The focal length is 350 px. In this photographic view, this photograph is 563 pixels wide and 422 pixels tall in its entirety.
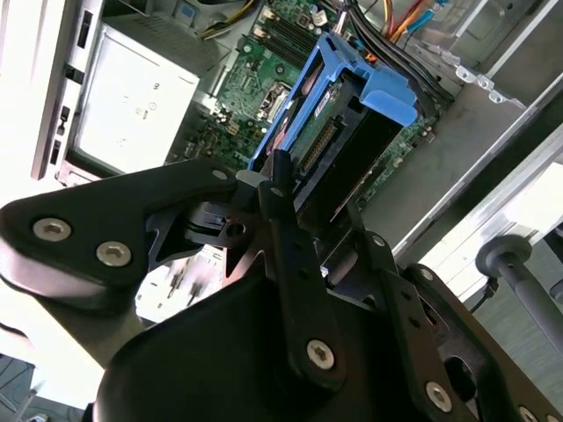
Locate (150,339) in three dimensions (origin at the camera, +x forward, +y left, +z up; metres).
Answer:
(0.061, 0.023, -0.023)

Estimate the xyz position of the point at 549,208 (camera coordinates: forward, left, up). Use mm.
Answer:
(497, -387, 0)

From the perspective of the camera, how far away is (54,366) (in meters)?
0.067

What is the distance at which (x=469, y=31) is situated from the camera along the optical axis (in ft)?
1.255

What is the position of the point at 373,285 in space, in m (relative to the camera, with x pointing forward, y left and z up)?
(0.103, -0.027, -0.023)

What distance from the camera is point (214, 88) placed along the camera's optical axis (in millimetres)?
418

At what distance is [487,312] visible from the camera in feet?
6.112

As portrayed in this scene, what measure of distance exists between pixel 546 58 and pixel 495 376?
0.335 meters

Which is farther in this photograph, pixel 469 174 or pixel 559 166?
pixel 559 166

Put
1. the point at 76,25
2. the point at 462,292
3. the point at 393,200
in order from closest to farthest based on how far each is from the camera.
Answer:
the point at 76,25 < the point at 393,200 < the point at 462,292

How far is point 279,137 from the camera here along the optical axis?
176mm

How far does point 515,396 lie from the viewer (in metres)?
0.081

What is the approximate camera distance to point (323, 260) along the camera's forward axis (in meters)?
0.136

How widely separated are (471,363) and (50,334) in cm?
10.1

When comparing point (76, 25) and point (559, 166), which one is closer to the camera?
point (76, 25)

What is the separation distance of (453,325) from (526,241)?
0.538m

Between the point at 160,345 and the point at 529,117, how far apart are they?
31.4 cm

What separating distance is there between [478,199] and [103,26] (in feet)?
1.096

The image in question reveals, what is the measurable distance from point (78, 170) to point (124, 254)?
29.3 centimetres

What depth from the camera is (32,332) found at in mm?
67

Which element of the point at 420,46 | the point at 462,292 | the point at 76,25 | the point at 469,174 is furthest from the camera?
the point at 462,292

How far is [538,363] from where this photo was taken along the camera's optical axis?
2.064m

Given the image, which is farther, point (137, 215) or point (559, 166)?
point (559, 166)
